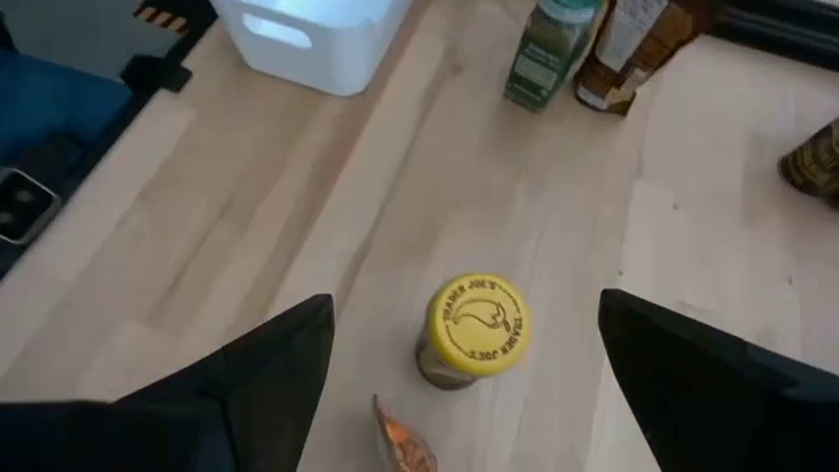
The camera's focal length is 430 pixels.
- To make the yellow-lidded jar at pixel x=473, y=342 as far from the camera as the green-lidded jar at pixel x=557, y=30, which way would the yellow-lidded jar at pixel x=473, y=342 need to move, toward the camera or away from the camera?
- away from the camera
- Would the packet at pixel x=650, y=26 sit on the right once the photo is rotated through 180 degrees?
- no
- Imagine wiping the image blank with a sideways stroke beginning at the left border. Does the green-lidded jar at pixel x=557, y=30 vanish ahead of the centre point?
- no
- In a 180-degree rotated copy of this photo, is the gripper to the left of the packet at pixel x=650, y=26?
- no
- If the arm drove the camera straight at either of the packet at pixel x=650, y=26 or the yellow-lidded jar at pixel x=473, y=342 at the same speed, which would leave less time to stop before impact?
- the yellow-lidded jar
